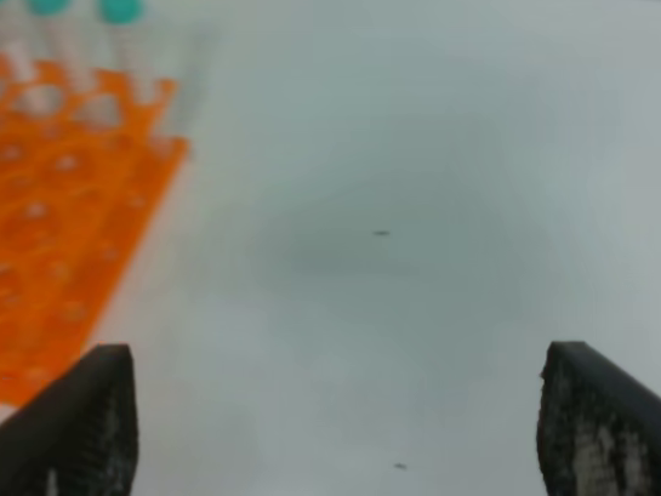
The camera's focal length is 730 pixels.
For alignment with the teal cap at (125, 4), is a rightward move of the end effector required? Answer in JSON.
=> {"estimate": false}
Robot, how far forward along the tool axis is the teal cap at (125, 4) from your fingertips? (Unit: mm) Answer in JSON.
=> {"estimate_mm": 252}
